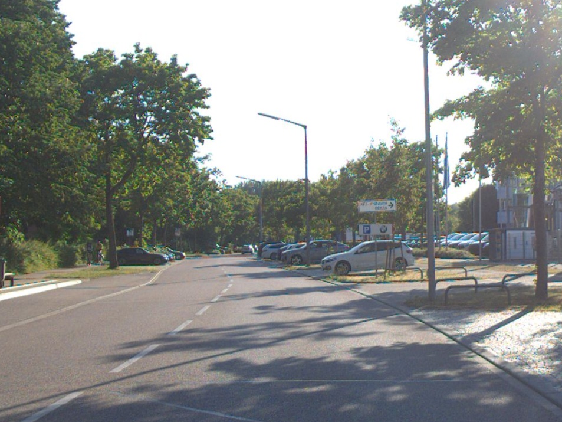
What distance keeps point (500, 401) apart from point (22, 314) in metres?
16.5

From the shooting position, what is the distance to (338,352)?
13201 millimetres

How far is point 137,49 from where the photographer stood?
59.3 meters

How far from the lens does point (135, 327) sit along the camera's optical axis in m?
18.2

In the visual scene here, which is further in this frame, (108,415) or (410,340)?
(410,340)

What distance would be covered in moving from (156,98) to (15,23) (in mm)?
21940

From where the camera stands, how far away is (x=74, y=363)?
41.7 ft

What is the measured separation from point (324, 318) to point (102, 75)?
40.0m

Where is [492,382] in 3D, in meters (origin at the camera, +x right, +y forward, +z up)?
(2.29, 10.16, -1.78)

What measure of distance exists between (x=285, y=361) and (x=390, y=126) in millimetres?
28527

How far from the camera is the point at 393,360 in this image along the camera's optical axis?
1207 centimetres

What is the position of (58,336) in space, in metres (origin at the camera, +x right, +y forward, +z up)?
(-3.90, 17.14, -2.10)

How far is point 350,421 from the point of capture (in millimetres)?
8016

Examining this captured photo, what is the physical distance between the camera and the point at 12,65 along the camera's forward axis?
39432 millimetres

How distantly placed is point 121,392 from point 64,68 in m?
41.5

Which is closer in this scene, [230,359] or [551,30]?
[230,359]

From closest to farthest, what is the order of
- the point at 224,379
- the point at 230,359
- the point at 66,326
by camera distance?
the point at 224,379 < the point at 230,359 < the point at 66,326

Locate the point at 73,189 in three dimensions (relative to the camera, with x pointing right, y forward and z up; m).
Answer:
(-9.51, 44.92, 0.91)

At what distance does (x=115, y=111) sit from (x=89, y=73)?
16.1 feet

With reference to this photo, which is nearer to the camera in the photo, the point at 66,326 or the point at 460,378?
the point at 460,378

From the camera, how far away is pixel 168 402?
9146 millimetres

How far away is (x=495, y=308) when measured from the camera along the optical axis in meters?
19.8

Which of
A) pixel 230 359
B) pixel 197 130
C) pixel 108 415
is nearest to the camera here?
pixel 108 415
